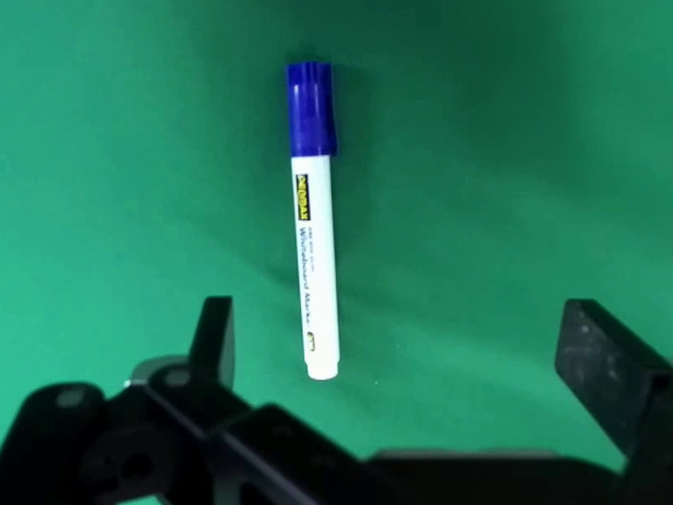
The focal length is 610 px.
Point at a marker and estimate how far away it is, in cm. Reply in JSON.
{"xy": [314, 147], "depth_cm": 24.4}
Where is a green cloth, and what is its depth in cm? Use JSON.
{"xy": [24, 186], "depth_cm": 26.4}
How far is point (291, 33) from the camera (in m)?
0.25
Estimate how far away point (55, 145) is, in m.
0.26
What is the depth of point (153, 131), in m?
0.26
